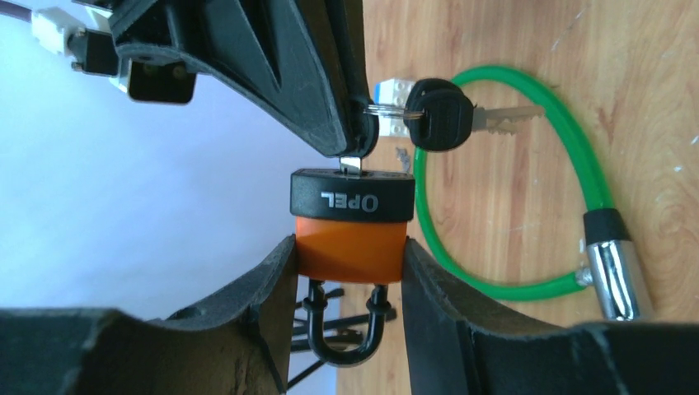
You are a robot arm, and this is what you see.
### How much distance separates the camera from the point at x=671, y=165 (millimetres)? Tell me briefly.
Roughly 172 millimeters from the viewpoint.

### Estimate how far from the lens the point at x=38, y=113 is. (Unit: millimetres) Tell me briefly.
541 millimeters.

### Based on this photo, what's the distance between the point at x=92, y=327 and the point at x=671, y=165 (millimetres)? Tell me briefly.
228 millimeters

